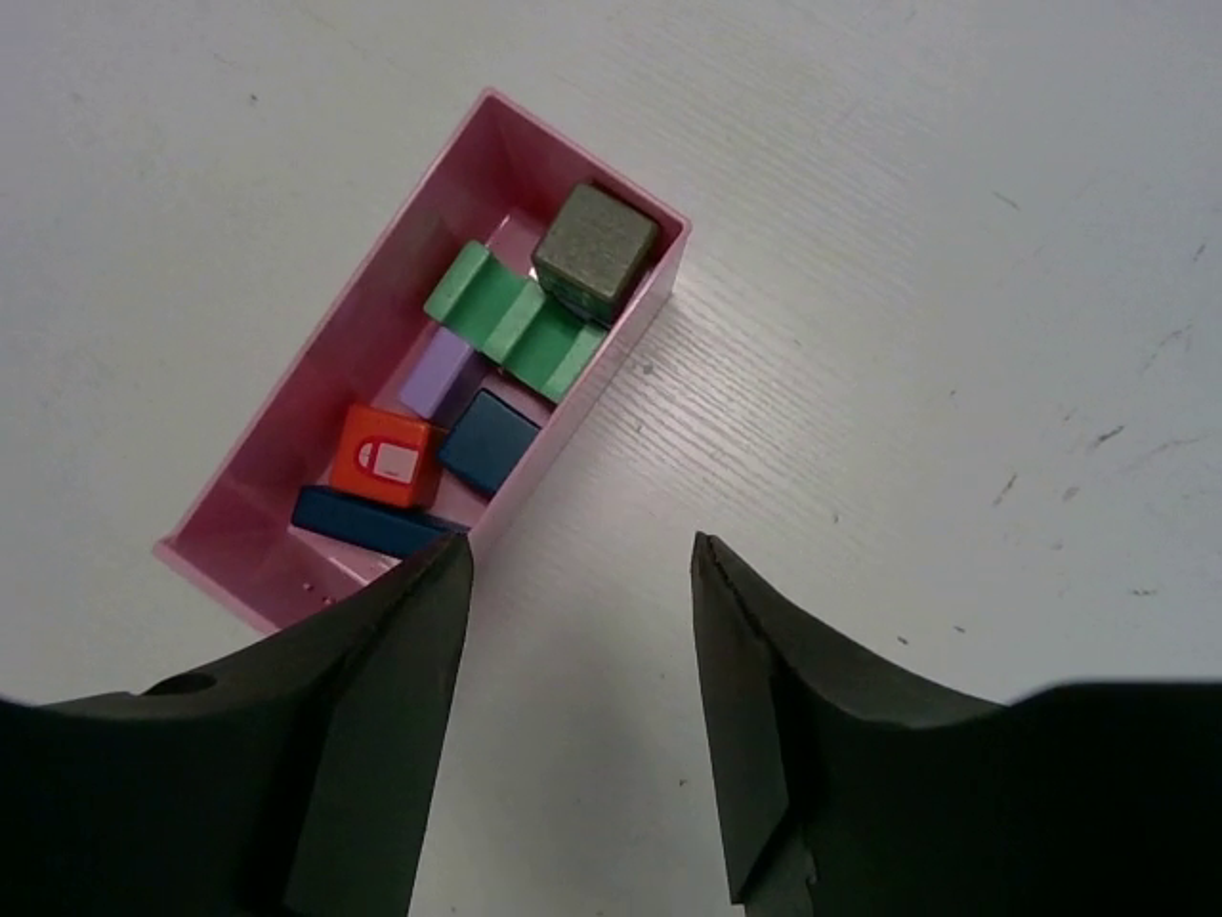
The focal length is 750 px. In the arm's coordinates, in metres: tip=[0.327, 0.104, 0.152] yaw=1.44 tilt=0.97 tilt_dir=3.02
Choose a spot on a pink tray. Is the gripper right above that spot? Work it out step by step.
Pink tray: pixel (503, 176)
Spot straight below the gripper: (598, 544)
Offset right in the picture ≈ -0.034 m
Offset up in the picture ≈ 0.126 m
Picture right, in the arm's axes = (cos(yaw), sin(yaw)) = (cos(1.44), sin(1.44)) = (0.130, 0.991)
Picture up, in the arm's axes = (-sin(yaw), cos(yaw)) = (-0.991, 0.130)
Move = offset right × picture right + offset up × picture up = -0.034 × (0.130, 0.991) + 0.126 × (-0.991, 0.130) = (-0.129, -0.017) m
New position = tip + move = (0.327, 0.104) + (-0.129, -0.017) = (0.198, 0.087) m
Distance to move = √((-0.129)² + (-0.017)²) = 0.130 m
Lined up (within 0.02 m)? 0.130 ≥ 0.02, so no
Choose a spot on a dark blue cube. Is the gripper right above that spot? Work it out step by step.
Dark blue cube: pixel (489, 438)
Spot straight below the gripper: (598, 544)
Offset right in the picture ≈ -0.036 m
Offset up in the picture ≈ 0.036 m
Picture right, in the arm's axes = (cos(yaw), sin(yaw)) = (cos(1.44), sin(1.44)) = (0.130, 0.991)
Picture up, in the arm's axes = (-sin(yaw), cos(yaw)) = (-0.991, 0.130)
Move = offset right × picture right + offset up × picture up = -0.036 × (0.130, 0.991) + 0.036 × (-0.991, 0.130) = (-0.040, -0.031) m
New position = tip + move = (0.327, 0.104) + (-0.040, -0.031) = (0.287, 0.073) m
Distance to move = √((-0.040)² + (-0.031)²) = 0.051 m
Lined up (within 0.02 m)? 0.051 ≥ 0.02, so no
